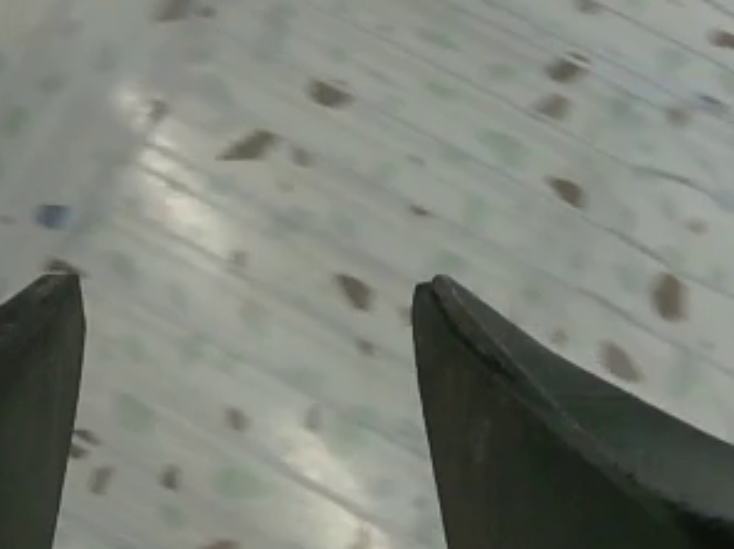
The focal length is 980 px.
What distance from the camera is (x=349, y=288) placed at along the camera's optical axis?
0.425 metres

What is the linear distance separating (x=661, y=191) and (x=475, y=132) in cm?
8.7

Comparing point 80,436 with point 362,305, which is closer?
point 80,436

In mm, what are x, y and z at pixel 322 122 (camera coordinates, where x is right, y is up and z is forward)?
(-20, 69, 437)

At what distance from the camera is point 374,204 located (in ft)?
1.424

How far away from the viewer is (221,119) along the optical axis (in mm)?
431

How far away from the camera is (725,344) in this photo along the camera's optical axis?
17.52 inches

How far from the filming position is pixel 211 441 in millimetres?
405

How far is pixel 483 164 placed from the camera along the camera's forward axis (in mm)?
444

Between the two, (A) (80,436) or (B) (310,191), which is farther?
(B) (310,191)

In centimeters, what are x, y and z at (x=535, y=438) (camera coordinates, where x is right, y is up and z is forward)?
(1.5, -1.5, 9.2)

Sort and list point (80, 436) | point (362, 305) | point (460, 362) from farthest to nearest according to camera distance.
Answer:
point (362, 305) → point (80, 436) → point (460, 362)

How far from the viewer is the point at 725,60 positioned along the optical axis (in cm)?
47.1

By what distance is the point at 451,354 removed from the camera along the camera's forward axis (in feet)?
0.423

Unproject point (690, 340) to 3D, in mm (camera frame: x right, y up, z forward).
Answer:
(139, -27, 443)

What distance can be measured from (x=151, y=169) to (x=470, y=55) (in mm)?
157

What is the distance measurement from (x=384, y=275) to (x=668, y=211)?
0.436 ft

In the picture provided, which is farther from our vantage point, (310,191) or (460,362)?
(310,191)

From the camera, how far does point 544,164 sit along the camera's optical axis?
1.472 feet

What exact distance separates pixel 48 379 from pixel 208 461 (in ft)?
0.944

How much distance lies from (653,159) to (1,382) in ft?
1.306

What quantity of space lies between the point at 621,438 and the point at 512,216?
0.357 meters

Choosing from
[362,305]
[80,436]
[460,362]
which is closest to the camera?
[460,362]
